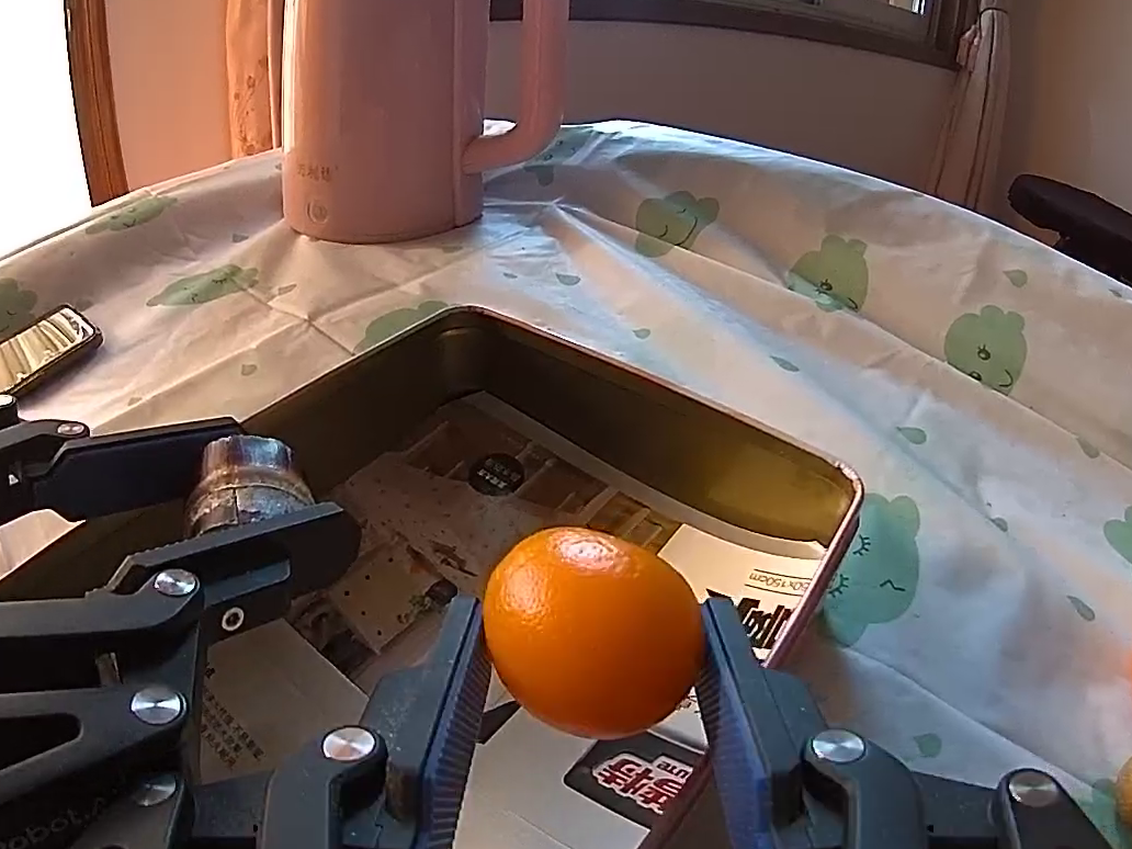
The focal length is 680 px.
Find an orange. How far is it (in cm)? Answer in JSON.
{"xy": [592, 623], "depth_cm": 9.7}
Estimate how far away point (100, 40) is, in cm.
65.8
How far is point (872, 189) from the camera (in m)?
0.345
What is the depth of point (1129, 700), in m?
0.154
